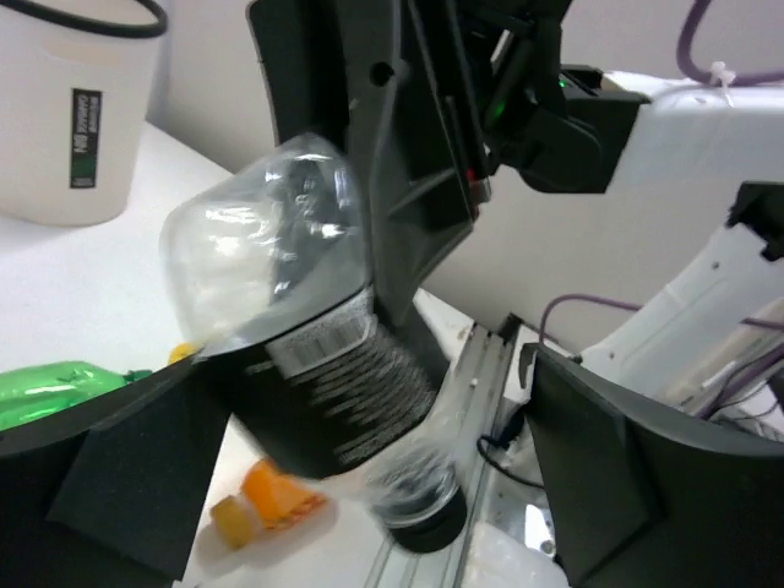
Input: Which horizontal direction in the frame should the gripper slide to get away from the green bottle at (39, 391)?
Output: right
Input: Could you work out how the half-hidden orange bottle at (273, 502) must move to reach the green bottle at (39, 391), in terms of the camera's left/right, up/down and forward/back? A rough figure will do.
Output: left by 18 cm, up by 9 cm, back by 1 cm
